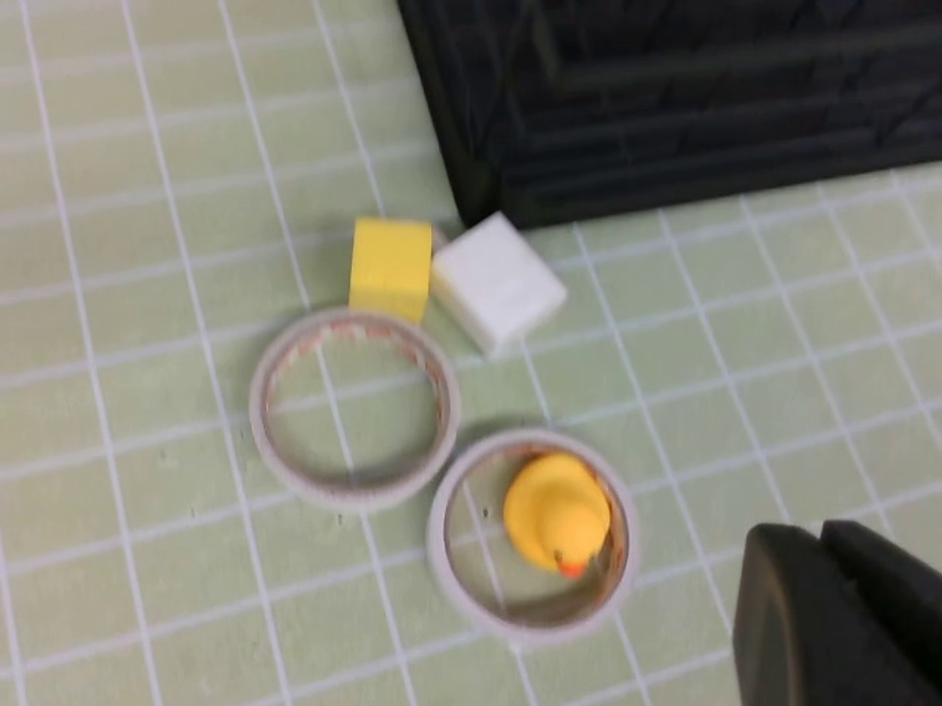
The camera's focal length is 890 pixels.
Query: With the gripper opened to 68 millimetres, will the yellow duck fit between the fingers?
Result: Yep
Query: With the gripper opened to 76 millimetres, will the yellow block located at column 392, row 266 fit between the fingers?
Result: Yep
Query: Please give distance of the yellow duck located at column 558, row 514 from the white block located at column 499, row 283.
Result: Approximately 113 millimetres
